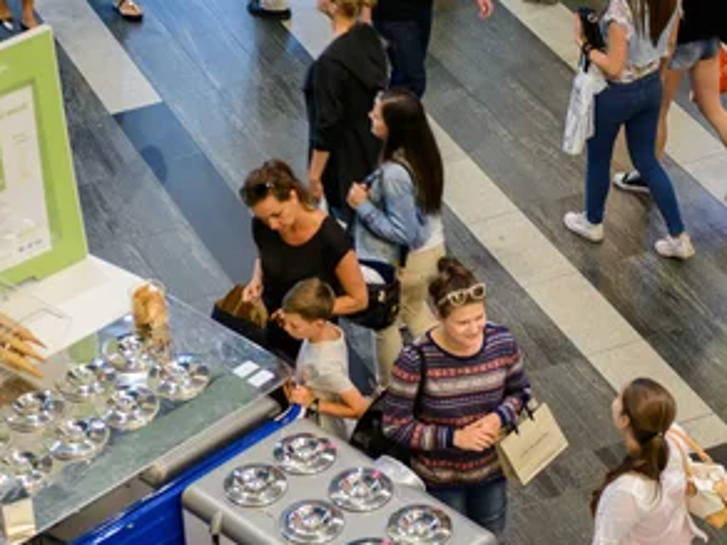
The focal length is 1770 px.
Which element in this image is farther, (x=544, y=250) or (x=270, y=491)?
(x=544, y=250)

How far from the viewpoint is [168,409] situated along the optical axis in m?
5.80

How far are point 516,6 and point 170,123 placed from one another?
2344mm

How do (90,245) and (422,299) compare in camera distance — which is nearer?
(422,299)

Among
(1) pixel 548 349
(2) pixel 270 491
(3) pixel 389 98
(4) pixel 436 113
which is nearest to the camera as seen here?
(2) pixel 270 491

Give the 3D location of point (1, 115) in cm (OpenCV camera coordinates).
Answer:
(-127, -55, 619)

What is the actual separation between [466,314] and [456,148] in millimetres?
3867

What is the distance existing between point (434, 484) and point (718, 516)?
93 cm

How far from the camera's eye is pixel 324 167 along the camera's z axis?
23.8 ft

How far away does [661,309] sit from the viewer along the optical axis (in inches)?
305

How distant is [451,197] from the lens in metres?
8.60

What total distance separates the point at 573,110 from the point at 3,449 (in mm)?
3124

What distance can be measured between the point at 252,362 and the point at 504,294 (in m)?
2.13

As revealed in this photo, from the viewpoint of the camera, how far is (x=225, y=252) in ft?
27.0

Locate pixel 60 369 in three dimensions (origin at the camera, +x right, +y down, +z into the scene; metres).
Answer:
(-1.03, 0.33, 5.99)

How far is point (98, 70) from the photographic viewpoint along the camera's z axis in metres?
9.92

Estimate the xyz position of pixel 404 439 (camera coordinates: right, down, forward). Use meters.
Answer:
(0.13, 0.51, 5.45)

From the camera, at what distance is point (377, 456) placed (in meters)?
5.76

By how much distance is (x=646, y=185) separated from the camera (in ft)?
26.6

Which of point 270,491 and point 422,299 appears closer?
point 270,491

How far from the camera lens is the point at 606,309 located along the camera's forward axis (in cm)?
776

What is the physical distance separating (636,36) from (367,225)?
1607 millimetres

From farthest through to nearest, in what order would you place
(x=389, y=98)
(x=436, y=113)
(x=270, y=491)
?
(x=436, y=113) > (x=389, y=98) > (x=270, y=491)
